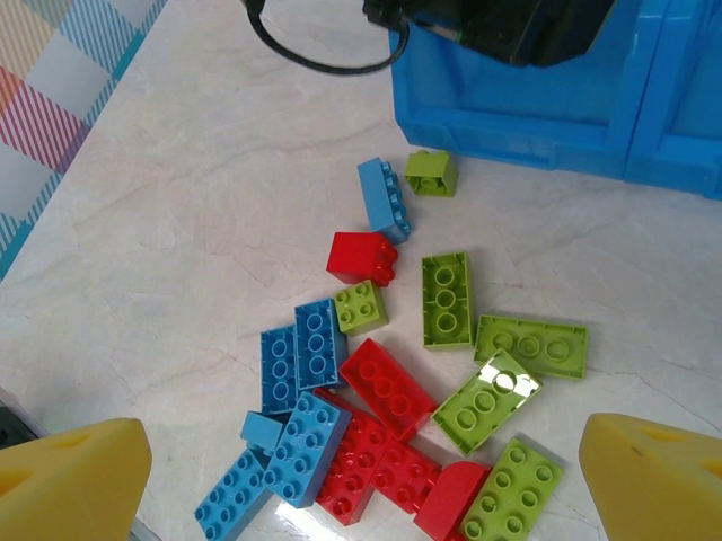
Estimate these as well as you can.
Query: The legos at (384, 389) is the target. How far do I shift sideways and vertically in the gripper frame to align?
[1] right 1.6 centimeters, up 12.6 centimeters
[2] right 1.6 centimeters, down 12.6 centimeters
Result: 2
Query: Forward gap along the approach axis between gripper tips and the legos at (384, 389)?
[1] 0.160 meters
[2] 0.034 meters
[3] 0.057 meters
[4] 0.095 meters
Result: 1
